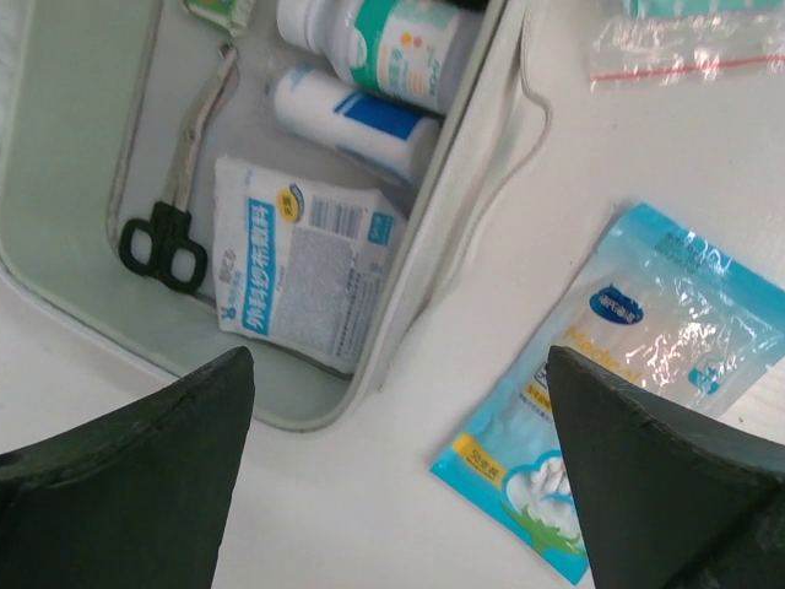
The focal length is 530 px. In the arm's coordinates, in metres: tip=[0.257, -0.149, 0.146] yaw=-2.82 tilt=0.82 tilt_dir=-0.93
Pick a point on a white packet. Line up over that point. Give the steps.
White packet: pixel (307, 233)
Spot straight below the gripper: (486, 303)
Gap right in the picture ≈ -0.089 m
Gap up in the picture ≈ 0.037 m
Picture right, in the arm's axes = (cos(yaw), sin(yaw)) = (cos(-2.82), sin(-2.82)) = (-0.949, -0.316)
Picture up, in the arm's axes = (-sin(yaw), cos(yaw)) = (0.316, -0.949)
Move = gap right × picture right + gap up × picture up = -0.089 × (-0.949, -0.316) + 0.037 × (0.316, -0.949) = (0.096, -0.007) m
Goal = tip + move = (0.257, -0.149) + (0.096, -0.007) = (0.353, -0.156) m
Distance to move = √(0.096² + (-0.007)²) = 0.096 m
Lined up before the move (within 0.02 m)? 0.096 ≥ 0.02, so no
